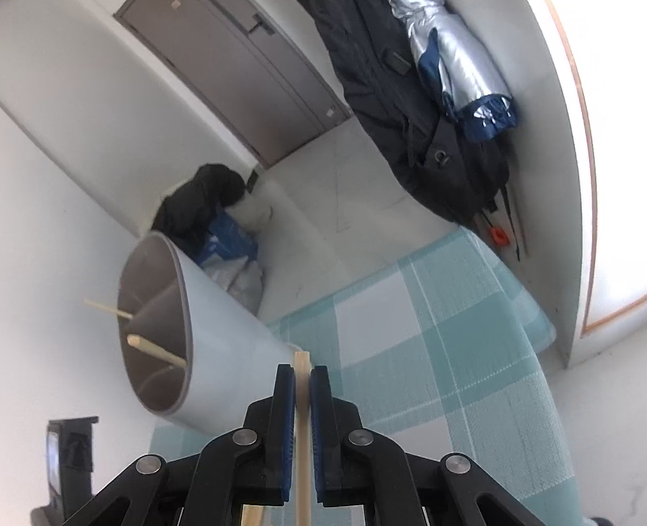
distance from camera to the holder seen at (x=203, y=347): 7 inches
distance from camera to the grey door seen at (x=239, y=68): 79 inches
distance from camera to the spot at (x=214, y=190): 49 inches
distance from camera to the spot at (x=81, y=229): 39 inches
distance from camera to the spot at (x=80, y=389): 30 inches
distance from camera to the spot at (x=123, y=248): 46 inches
